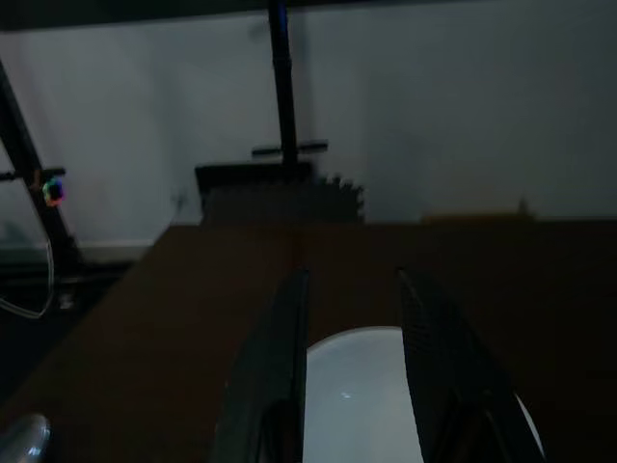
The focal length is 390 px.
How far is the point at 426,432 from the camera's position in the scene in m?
0.076

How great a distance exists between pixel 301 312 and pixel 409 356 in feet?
0.092

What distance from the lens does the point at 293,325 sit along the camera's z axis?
0.077 m

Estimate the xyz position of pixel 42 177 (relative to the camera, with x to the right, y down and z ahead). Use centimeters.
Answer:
(-81.8, -15.0, 120.1)

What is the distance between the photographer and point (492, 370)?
2.79 inches

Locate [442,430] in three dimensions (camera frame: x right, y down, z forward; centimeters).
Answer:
(2.3, 3.6, 7.0)

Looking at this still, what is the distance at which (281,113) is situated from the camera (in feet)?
3.774

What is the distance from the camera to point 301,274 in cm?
9.9

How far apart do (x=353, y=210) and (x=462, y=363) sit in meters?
1.120

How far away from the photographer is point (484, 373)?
2.75 inches

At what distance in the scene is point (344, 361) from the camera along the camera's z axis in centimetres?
28.1

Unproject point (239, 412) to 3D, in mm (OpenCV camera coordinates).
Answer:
(-11, 29, 62)

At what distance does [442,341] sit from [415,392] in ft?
0.052

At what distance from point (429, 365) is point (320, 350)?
8.57 inches

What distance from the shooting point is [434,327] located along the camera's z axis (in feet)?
0.258

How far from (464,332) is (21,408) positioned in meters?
0.359

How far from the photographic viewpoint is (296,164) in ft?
4.130
